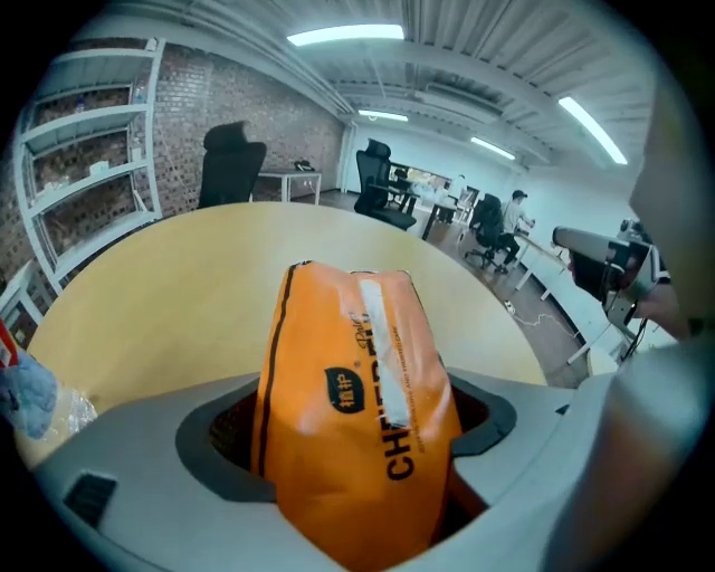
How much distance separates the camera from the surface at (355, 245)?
0.383 m
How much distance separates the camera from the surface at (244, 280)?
0.239 m
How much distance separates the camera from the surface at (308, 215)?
0.489 m
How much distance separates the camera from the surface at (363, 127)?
4.236 m
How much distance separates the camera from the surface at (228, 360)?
0.142 m
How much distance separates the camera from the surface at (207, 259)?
0.263 m
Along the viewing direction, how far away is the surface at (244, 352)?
0.154 m
